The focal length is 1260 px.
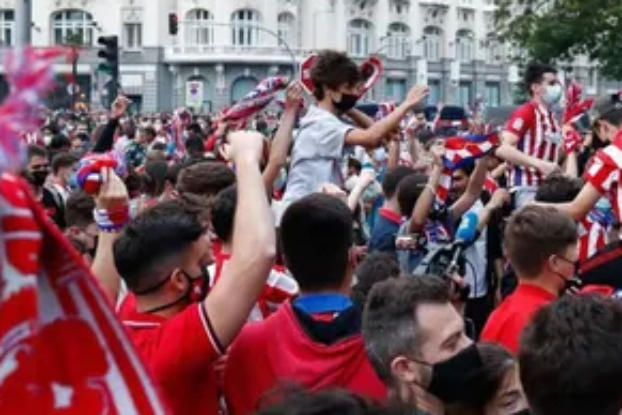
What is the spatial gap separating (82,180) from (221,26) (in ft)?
214

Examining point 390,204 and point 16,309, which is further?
point 390,204

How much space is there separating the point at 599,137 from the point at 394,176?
5.75 ft

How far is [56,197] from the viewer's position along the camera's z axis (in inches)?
371

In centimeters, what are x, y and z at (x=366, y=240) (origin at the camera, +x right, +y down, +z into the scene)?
(48, 28, 1088)

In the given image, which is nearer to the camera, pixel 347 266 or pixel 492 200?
pixel 347 266

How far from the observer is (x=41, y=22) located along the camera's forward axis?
7306cm

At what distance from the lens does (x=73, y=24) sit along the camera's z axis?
236ft

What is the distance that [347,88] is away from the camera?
23.8 ft

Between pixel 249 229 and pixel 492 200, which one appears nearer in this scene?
pixel 249 229

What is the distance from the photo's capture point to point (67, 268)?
5.94 feet

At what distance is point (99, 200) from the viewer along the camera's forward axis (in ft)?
14.9

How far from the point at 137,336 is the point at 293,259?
0.63m

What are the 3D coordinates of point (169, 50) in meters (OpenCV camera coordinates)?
(-7.73, -8.67, 70.05)

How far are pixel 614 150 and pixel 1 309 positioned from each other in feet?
20.5

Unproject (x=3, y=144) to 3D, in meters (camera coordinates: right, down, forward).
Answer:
(-0.37, -0.08, 1.57)

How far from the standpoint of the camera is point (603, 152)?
7555 millimetres

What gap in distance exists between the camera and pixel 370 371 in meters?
4.18

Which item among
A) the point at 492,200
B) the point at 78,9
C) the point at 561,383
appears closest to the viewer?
the point at 561,383

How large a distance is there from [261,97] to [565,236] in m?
1.89

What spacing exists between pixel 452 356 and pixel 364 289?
150cm

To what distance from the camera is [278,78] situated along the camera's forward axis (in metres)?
6.99

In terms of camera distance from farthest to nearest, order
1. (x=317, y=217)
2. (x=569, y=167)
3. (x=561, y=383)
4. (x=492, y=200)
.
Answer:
1. (x=569, y=167)
2. (x=492, y=200)
3. (x=317, y=217)
4. (x=561, y=383)
